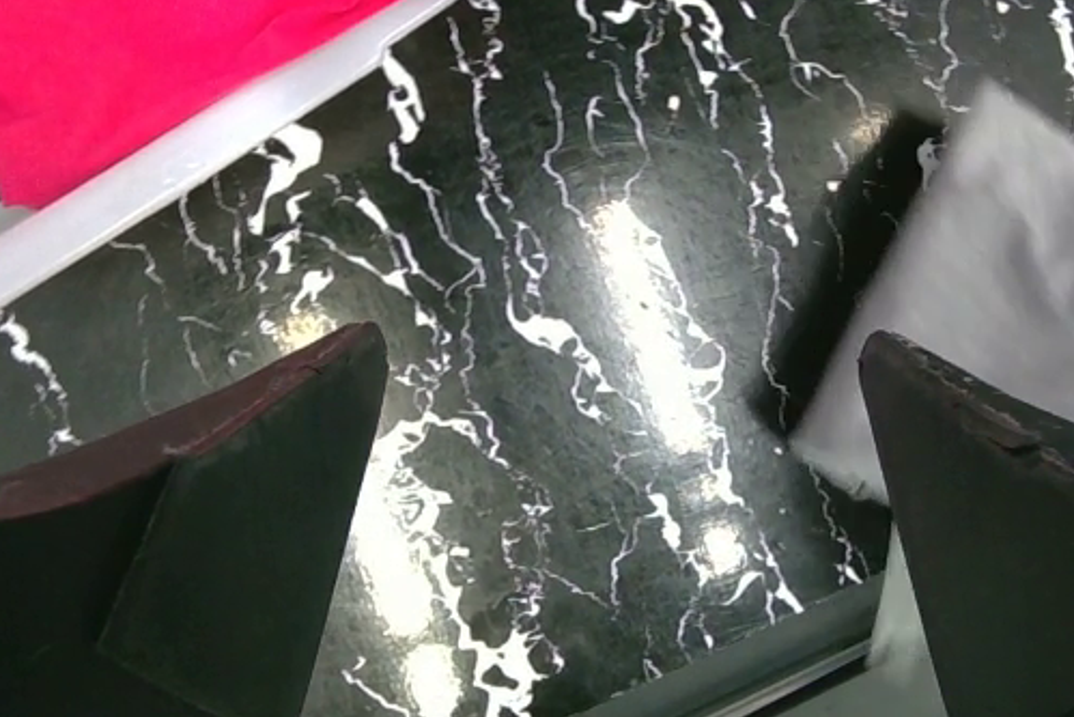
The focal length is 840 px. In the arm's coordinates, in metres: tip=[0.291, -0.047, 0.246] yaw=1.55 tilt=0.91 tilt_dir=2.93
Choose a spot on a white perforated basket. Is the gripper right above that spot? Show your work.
White perforated basket: pixel (1, 250)
Going straight down, the gripper lands at: (501, 293)
Offset right in the image ≈ -0.153 m
Offset up in the image ≈ 0.016 m
Image right, in the arm's axes = (cos(yaw), sin(yaw)) = (cos(1.55), sin(1.55)) = (0.021, 1.000)
Image up, in the arm's axes = (-sin(yaw), cos(yaw)) = (-1.000, 0.021)
Move = offset right × image right + offset up × image up = -0.153 × (0.021, 1.000) + 0.016 × (-1.000, 0.021) = (-0.019, -0.153) m
Target = tip + move = (0.291, -0.047) + (-0.019, -0.153) = (0.272, -0.200) m
Distance to move = √((-0.019)² + (-0.153)²) = 0.154 m
Lined up (within 0.02 m)? 0.154 ≥ 0.02, so no
